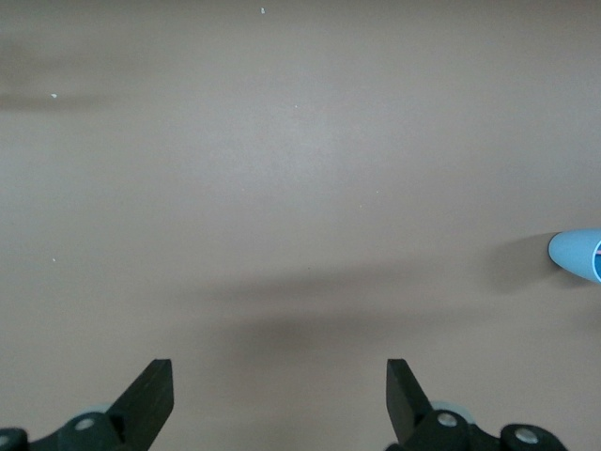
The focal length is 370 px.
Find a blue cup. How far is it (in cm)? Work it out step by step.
Location: (577, 256)
Opposite edges: (574, 230), (574, 274)
Apparent span = 274 - 230 = 44 px
Actual span ≈ 6.7 cm
Distance = focal length · actual span / apparent span = 370 · 6.7 / 44 = 56.3 cm
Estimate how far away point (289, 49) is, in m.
0.539
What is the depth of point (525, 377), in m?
0.600
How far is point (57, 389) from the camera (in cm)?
59.2
